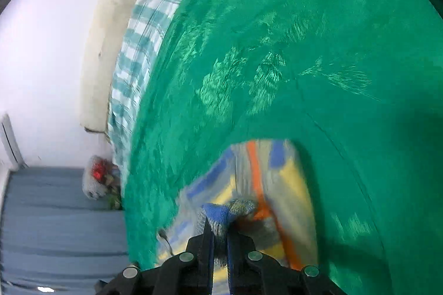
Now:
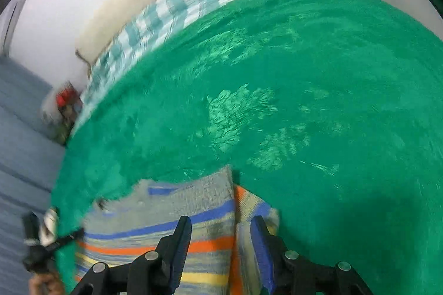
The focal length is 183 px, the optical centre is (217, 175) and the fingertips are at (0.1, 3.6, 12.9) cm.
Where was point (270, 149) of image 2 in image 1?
[258, 91]
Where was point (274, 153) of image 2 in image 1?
[263, 92]
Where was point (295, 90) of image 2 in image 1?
[250, 31]
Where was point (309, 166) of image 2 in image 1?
[296, 78]
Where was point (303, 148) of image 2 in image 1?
[282, 68]
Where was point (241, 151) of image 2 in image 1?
[238, 111]
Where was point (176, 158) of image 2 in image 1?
[196, 155]
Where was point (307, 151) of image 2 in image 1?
[287, 68]
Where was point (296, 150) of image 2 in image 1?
[278, 75]
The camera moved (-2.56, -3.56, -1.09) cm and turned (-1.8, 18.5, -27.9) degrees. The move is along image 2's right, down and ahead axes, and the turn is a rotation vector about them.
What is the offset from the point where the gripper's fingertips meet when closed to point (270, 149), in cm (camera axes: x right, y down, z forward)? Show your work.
Same point in image 1: (258, 91)
Lens distortion: too large to triangulate
Depth ≈ 14.6 cm
Right of the camera ≈ 4.4 cm
Down from the camera ≈ -2.1 cm
Offset = (right, down, depth) - fingertips = (4.4, -2.1, 14.6) - (0.1, 3.6, 12.9) = (4.3, -5.7, 1.7) cm
Between the fingers? no
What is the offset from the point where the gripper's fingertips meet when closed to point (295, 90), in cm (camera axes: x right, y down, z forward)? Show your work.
Same point in image 1: (250, 31)
Lens distortion: too large to triangulate
Depth ≈ 15.0 cm
Right of the camera ≈ 7.5 cm
Down from the camera ≈ -8.1 cm
Offset = (right, down, depth) - fingertips = (7.5, -8.1, 15.0) - (0.1, 3.6, 12.9) = (7.4, -11.7, 2.1) cm
Between the fingers? no
